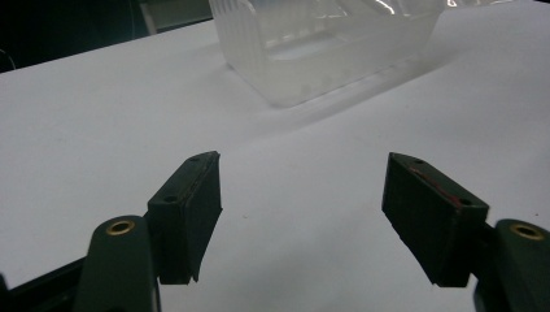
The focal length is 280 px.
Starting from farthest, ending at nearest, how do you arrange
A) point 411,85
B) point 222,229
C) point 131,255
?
point 411,85, point 222,229, point 131,255

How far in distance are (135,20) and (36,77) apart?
1.384 m

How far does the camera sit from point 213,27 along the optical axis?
413 millimetres

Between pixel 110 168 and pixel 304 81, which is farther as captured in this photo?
pixel 304 81

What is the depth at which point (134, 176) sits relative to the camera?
21.1cm

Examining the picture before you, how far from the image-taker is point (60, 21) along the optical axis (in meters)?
1.302

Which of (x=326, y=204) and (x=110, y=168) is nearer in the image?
(x=326, y=204)

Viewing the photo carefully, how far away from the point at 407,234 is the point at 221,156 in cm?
16.0

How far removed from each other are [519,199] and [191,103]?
10.79 inches

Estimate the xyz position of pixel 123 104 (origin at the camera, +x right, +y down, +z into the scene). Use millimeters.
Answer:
(-149, -51, 278)

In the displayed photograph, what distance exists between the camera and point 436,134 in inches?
9.24

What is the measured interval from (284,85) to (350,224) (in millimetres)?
131

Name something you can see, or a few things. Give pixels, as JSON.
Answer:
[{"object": "tray", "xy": [324, 44]}]

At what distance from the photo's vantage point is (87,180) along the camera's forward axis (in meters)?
0.210

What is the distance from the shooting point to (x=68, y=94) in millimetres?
295

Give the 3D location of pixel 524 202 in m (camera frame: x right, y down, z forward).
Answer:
(0.167, 0.031, 0.185)

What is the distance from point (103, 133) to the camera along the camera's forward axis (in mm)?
248

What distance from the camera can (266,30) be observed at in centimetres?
34.4
